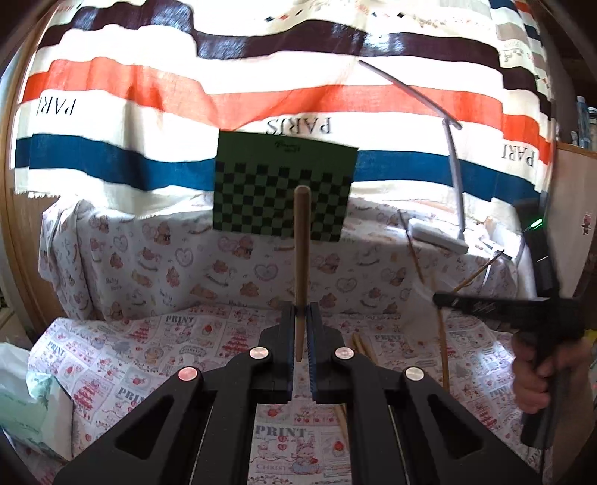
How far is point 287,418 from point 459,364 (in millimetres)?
297

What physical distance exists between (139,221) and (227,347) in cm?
23.4

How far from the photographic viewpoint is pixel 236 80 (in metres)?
0.261

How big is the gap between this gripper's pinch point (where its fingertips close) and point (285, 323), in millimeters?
35

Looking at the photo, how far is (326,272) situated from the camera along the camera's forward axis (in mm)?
357

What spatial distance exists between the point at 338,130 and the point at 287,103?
115 millimetres

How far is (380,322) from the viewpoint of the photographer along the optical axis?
0.383 meters

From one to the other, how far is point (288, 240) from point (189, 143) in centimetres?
20.9

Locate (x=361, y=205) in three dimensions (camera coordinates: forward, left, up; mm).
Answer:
(435, -126, 86)

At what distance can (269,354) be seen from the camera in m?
0.073

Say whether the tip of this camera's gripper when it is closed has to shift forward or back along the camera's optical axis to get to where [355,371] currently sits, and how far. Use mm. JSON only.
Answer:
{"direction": "back", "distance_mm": 67}

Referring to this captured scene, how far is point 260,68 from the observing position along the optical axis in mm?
252

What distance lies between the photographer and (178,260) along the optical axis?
0.325 metres

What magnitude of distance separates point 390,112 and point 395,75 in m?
0.083

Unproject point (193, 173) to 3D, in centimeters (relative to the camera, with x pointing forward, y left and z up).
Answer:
(31.9, 16.1, 11.8)

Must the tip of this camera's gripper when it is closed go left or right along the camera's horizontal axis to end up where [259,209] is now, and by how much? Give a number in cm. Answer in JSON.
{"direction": "left", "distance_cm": 4.8}

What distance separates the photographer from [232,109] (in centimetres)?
28.8

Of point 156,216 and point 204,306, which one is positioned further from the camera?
point 204,306

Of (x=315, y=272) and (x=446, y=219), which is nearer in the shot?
(x=315, y=272)

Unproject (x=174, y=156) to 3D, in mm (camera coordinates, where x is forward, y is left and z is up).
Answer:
(285, 181, 136)

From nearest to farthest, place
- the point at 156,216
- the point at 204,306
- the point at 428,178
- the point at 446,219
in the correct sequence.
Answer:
1. the point at 156,216
2. the point at 204,306
3. the point at 428,178
4. the point at 446,219

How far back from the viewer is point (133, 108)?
0.757ft

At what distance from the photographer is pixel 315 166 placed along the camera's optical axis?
0.865 ft

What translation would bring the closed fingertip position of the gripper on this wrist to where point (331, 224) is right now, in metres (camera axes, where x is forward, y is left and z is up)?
(0.169, -0.046, 0.068)

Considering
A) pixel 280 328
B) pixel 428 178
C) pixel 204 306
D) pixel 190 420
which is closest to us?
pixel 190 420

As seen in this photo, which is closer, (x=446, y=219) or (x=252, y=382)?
(x=252, y=382)

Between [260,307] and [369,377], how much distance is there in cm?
33.0
